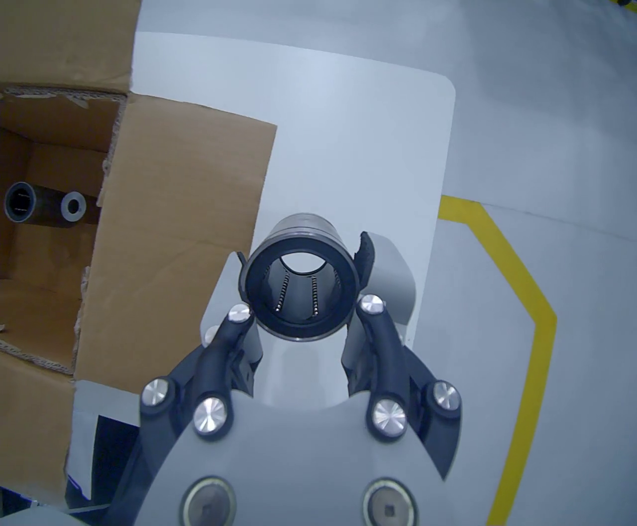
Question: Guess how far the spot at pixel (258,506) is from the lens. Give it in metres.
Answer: 0.042

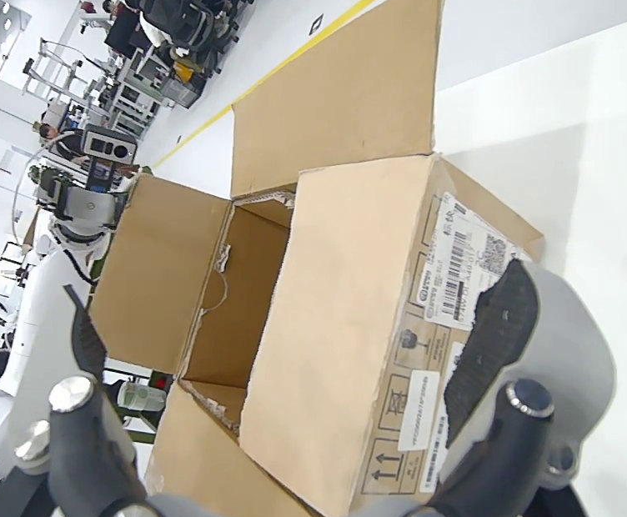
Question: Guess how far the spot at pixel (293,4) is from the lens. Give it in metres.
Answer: 3.056

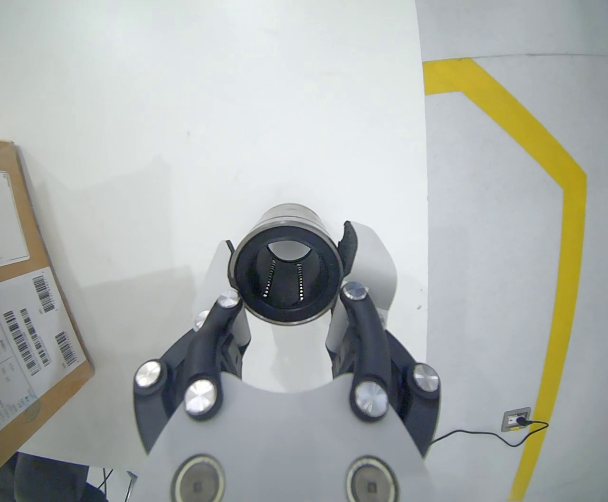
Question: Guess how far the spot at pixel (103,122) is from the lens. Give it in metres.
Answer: 0.166

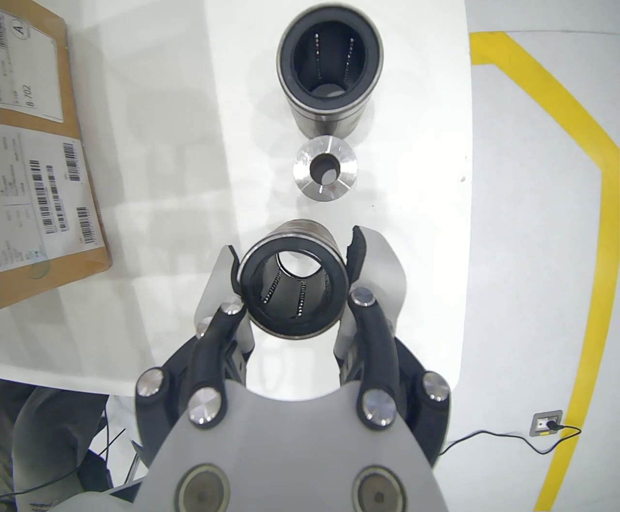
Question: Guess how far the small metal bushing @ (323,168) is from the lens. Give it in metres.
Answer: 0.145

